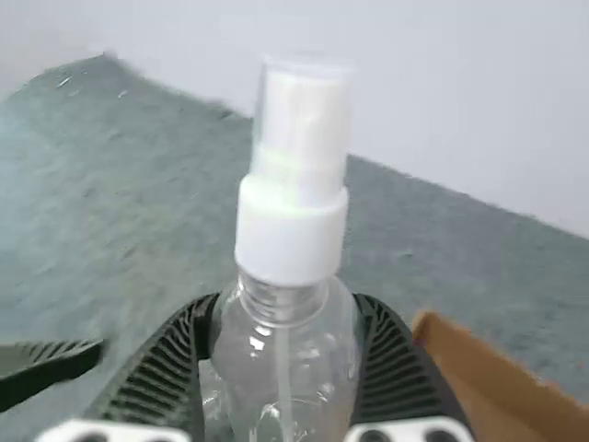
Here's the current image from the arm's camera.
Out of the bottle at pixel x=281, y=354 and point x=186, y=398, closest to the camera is point x=186, y=398.
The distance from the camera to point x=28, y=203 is 42.7 cm.
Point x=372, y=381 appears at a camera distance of 9.0 cm.
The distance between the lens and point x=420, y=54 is 46.3 cm.
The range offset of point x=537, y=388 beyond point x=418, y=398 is 22.1 cm.
